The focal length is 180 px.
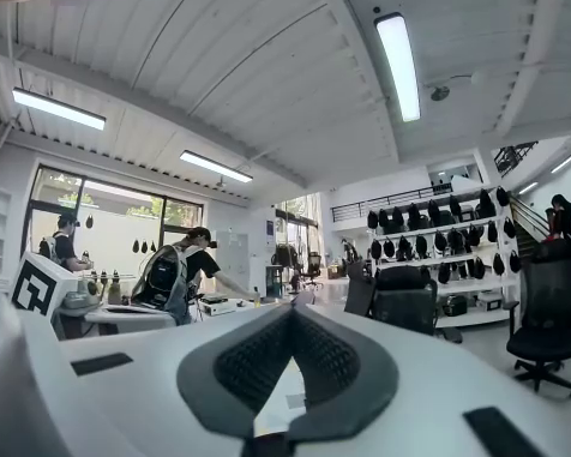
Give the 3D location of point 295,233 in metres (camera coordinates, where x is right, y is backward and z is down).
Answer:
(0.299, -5.369, 0.145)

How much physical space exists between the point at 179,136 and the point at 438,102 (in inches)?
138.88

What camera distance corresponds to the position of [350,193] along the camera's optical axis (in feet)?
21.844

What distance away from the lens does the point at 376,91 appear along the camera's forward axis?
4.559 feet

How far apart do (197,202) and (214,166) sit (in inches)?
79.08

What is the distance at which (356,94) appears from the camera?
1615mm

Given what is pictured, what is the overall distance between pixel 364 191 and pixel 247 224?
497.6 cm

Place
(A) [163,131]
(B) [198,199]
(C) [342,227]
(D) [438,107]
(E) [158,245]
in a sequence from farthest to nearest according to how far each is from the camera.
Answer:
1. (C) [342,227]
2. (B) [198,199]
3. (E) [158,245]
4. (A) [163,131]
5. (D) [438,107]

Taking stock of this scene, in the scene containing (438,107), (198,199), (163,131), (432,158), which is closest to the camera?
(438,107)

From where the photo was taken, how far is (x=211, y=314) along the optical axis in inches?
54.50

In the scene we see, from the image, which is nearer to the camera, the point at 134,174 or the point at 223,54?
the point at 223,54

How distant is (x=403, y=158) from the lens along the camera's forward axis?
2717mm

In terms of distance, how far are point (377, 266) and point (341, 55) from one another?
2.501 metres

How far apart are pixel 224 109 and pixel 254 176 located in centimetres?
180.9

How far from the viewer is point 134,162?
2730 millimetres

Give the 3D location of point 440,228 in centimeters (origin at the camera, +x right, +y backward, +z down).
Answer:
(200.5, -189.2, 2.6)

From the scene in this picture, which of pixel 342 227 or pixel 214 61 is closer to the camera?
pixel 214 61

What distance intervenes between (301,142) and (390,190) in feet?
20.295

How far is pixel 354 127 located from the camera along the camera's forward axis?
2.188 m

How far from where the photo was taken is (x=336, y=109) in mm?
1879

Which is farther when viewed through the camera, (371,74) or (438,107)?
(438,107)

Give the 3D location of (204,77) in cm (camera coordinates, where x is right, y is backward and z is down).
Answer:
(-82.6, -138.3, -147.3)

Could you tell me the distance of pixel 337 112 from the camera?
1918 millimetres
